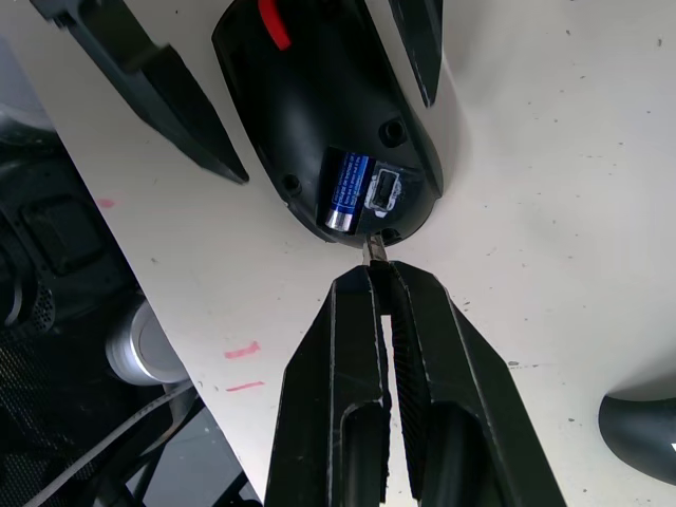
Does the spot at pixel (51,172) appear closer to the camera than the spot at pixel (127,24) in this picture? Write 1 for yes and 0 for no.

0

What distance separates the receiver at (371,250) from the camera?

5.3 inches

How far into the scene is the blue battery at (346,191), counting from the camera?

5.8 inches

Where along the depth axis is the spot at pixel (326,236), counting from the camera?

6.3 inches

